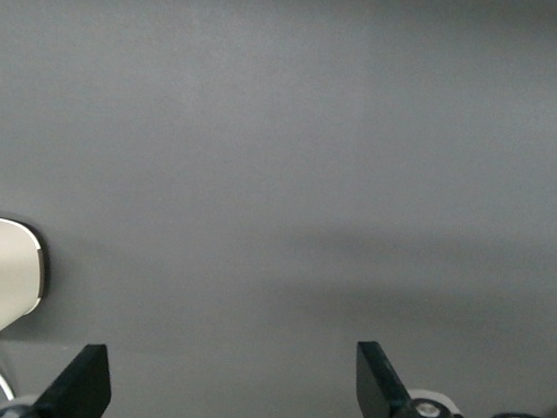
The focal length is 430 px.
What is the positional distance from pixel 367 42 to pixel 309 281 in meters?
0.30

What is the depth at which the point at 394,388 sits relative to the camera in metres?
0.12

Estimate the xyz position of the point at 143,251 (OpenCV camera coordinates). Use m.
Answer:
(-0.181, 0.057, 0.559)

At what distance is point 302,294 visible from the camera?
563mm

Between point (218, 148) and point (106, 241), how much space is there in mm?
197

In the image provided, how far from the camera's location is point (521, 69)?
0.50 m

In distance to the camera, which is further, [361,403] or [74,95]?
[74,95]

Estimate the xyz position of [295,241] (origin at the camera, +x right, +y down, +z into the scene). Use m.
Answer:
(0.021, 0.042, 0.550)

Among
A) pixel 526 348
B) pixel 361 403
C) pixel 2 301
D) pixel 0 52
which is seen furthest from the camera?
pixel 526 348

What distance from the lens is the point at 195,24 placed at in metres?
0.50

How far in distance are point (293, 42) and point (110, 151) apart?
0.27 metres

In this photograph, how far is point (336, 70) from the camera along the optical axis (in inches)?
20.01

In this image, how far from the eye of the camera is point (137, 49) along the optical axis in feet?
1.67

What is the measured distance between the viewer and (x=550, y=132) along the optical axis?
515mm

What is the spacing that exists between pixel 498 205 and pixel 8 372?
0.71 m

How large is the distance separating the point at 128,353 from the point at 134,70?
0.38 metres

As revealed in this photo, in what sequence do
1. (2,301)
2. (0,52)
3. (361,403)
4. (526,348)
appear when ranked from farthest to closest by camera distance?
(526,348) → (0,52) → (2,301) → (361,403)

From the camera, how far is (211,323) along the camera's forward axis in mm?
575

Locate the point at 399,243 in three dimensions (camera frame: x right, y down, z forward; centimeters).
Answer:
(15.3, 4.3, 54.6)

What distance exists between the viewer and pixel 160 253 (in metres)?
0.56

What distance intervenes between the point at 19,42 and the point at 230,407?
1.833 feet

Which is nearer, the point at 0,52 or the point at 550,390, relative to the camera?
the point at 0,52

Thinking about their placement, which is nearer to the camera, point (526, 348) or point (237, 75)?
point (237, 75)
